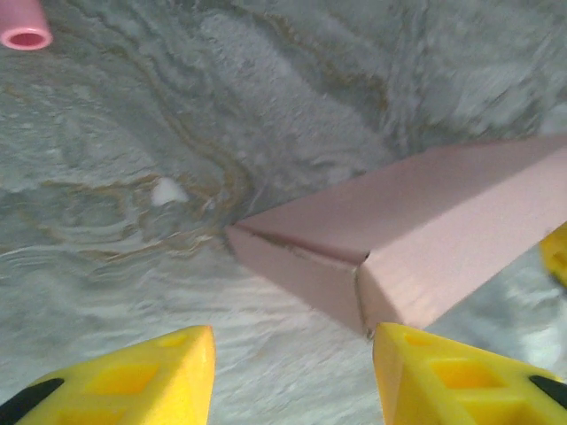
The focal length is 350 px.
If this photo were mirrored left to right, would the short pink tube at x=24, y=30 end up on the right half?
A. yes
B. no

A

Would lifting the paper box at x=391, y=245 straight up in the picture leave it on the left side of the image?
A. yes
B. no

B

